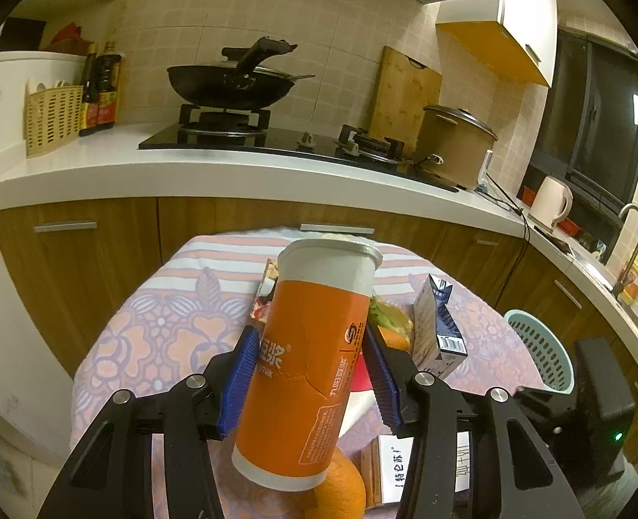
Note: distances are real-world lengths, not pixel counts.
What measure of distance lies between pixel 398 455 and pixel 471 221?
1.873 ft

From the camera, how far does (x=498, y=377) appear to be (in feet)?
0.844

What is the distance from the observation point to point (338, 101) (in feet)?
2.753

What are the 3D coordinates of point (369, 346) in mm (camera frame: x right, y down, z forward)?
(21, 36, 103)

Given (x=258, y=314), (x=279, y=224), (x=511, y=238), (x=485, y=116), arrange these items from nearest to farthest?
(x=258, y=314), (x=279, y=224), (x=511, y=238), (x=485, y=116)

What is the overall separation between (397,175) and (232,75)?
390 mm

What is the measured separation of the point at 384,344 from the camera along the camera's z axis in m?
0.097

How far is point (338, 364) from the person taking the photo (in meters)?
0.099

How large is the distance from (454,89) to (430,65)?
191 mm

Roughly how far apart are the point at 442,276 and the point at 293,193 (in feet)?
0.946

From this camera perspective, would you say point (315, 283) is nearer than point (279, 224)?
Yes

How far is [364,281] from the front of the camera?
11.1 centimetres

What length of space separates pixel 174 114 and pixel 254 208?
624 millimetres

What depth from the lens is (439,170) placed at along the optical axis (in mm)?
709

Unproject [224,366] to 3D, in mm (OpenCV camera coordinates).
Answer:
(-34, 39, 84)

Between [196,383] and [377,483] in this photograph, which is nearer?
[196,383]

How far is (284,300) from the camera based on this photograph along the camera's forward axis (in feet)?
0.361

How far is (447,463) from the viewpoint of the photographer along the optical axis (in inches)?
1.74

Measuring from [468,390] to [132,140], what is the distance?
0.676 meters

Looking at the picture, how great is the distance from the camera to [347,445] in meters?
0.168

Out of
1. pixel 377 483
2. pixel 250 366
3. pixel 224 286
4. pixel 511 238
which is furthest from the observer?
pixel 511 238

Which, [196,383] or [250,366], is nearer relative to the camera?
[196,383]

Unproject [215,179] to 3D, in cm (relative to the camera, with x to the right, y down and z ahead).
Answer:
(-14.0, -10.9, 32.4)
